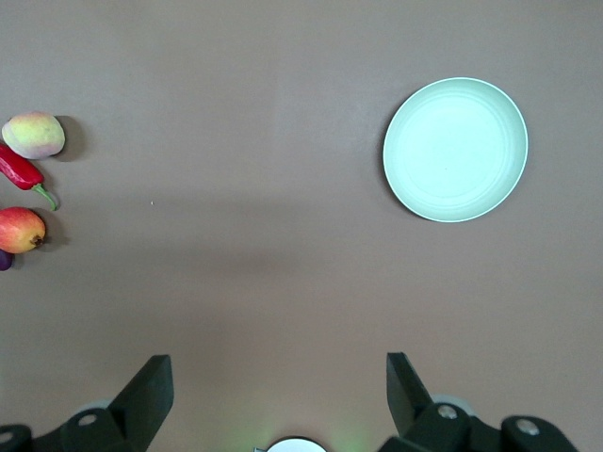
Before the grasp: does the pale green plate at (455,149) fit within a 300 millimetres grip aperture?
yes
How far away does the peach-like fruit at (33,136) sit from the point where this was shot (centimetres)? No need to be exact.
57
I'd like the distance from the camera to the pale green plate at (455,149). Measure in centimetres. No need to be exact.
59
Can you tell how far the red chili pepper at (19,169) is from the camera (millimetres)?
610
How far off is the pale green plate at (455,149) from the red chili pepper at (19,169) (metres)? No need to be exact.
0.73
